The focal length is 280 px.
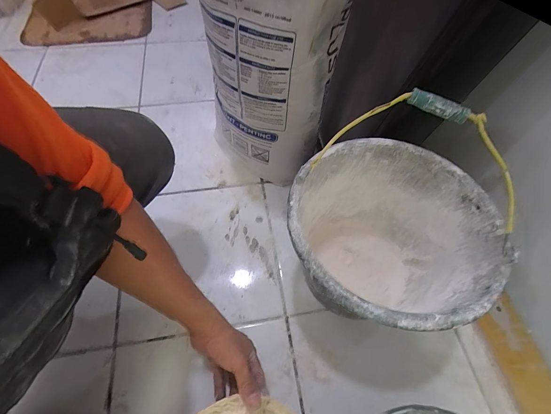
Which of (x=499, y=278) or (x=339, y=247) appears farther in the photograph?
(x=339, y=247)

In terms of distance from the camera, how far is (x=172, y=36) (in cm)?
98.5

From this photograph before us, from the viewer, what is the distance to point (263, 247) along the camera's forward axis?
1.879 feet

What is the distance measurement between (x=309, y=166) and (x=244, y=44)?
0.197 meters

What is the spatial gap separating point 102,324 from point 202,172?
36.5 centimetres

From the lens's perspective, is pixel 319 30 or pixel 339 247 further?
pixel 339 247

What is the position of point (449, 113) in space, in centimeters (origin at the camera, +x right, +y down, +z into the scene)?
(22.6, -12.1, 35.8)

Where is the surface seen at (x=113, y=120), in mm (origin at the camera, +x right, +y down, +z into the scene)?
(-197, -106, 336)

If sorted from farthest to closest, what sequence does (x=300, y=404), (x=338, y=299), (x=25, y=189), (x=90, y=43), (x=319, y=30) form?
(x=90, y=43)
(x=300, y=404)
(x=319, y=30)
(x=338, y=299)
(x=25, y=189)

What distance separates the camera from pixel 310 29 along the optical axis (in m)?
0.385

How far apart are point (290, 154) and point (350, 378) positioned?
0.421m

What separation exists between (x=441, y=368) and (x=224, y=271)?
0.416 meters

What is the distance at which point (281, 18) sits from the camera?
1.157ft

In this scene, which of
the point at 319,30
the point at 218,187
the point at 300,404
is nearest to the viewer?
the point at 319,30

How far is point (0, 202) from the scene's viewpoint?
0.163 metres

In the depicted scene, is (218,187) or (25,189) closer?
(25,189)

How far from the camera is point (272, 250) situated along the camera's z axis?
56.7 centimetres

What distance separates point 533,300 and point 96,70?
3.785ft

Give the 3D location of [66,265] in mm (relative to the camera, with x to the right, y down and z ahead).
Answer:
(-148, 42, 196)

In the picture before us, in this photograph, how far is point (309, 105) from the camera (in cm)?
48.4

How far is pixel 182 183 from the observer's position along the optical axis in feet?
2.133

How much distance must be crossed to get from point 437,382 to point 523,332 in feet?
0.502

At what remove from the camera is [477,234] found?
0.384 metres
